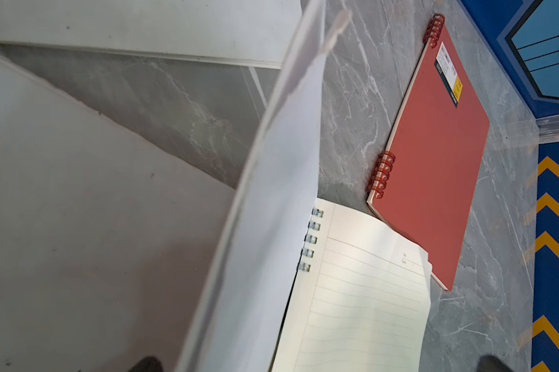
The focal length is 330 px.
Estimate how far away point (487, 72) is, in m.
0.516
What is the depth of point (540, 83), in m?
0.651
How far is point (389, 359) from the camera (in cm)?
31.0
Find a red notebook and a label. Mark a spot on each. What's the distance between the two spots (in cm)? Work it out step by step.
Red notebook: pixel (421, 184), depth: about 36.4 cm
Label: pixel (444, 64), depth: about 40.7 cm
Gap across the image: about 14.6 cm
Depth gap = 40.7 - 36.4 = 4.3 cm
Total distance = sqrt(gap across the image^2 + depth gap^2) = sqrt(14.6^2 + 4.3^2) = 15.2 cm
